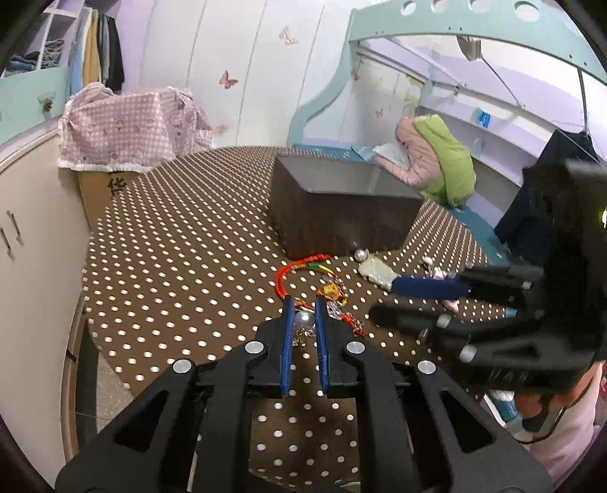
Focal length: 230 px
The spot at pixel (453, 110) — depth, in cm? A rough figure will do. About 135 cm.
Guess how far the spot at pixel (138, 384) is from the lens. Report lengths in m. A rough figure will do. Estimated at 0.09 m.
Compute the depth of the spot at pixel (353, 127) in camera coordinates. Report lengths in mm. I'd estimate 1669 mm.
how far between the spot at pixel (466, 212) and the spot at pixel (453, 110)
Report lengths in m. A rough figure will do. 0.87 m or so.
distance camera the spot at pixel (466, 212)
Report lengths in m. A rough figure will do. 1.31 m from the camera.
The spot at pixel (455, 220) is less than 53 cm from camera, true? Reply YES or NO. YES
